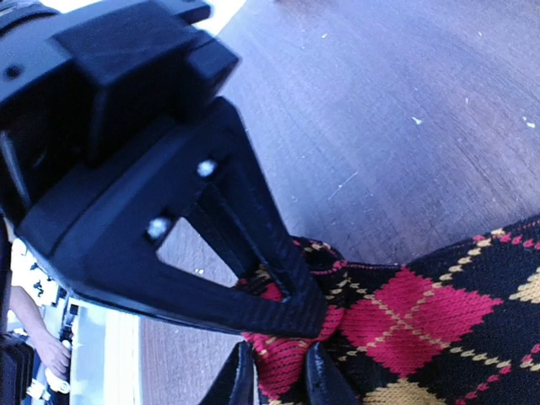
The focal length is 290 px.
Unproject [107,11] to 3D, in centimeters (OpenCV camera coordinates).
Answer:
(-3.0, -3.4, 3.8)

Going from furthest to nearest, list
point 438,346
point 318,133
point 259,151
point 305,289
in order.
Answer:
point 259,151
point 318,133
point 305,289
point 438,346

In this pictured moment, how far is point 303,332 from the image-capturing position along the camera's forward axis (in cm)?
8.3

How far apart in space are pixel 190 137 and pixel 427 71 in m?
0.11

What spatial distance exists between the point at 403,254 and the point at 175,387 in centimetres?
17.5

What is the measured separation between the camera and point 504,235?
0.208 feet

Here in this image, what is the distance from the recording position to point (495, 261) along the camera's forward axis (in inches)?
2.48

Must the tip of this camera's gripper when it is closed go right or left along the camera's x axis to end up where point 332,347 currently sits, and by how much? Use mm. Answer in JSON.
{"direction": "right", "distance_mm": 19}

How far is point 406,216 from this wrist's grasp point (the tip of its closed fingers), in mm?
68

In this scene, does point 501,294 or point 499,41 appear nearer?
point 501,294

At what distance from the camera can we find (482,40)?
89mm

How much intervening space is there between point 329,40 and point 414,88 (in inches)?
3.69

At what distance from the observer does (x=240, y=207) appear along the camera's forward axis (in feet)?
0.28

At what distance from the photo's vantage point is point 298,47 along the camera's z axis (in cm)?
20.9

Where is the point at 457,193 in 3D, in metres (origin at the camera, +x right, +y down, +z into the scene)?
(0.063, -0.002, 0.084)

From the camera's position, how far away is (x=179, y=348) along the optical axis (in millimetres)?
176

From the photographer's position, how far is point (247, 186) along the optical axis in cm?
8.2

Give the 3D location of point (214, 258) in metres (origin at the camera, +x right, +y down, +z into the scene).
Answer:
(-0.039, 0.038, 0.183)

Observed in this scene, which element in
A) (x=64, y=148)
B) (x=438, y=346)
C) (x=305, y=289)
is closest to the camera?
(x=64, y=148)

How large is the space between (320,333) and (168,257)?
18.9 cm

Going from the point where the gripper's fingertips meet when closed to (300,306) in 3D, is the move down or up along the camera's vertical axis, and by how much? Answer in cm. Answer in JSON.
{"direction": "up", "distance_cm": 2.1}

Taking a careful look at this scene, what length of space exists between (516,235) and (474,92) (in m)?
0.06

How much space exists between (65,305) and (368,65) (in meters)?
0.96

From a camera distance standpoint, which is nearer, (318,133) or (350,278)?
(350,278)

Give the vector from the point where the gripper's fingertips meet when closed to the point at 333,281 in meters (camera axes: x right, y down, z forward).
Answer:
(0.019, -0.026, 0.004)

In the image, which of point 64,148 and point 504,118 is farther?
point 504,118

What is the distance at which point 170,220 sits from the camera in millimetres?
62
